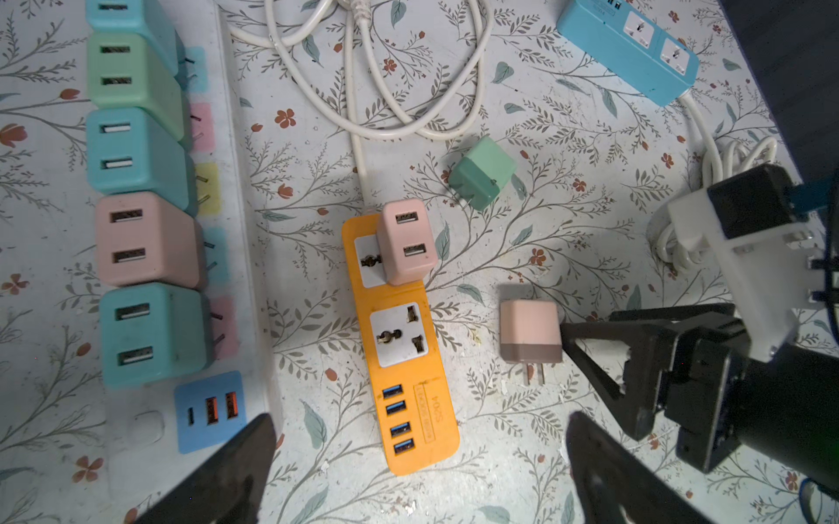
Query: How far do I need to slide sideways to line up with the mint green plug seen at <484, 175>? (Unit: cm) Return JSON. Count right as positive.
Result: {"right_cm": 5.4}
Query: To point my fingers straight at the long white power strip seen at <229, 136>, up or down in my image? Return JSON.
Result: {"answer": "up"}
Query: How far ahead of your fingertips is the orange power strip seen at <400, 344>, counting only the way the gripper faces? (Unit: cm) Return JSON.
Result: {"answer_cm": 8.8}
Query: Which way should I jog the tool to line it up with the long white power strip seen at <229, 136>, left or right? Return JSON.
Result: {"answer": "left"}
Query: can u tell if the orange power strip seen at <400, 344> is left or right of gripper
Return JSON.
Result: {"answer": "left"}
Query: remaining fingertip advance to the long white power strip seen at <229, 136>? (Unit: cm) Return JSON.
Result: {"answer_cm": 15.2}
Query: how much up/down does the arm need to go, in the end effector's frame, to face the mint green plug seen at <484, 175> straight on
(Unit: cm) Return JSON. Use signs: + is down.
Result: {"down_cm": -3.8}
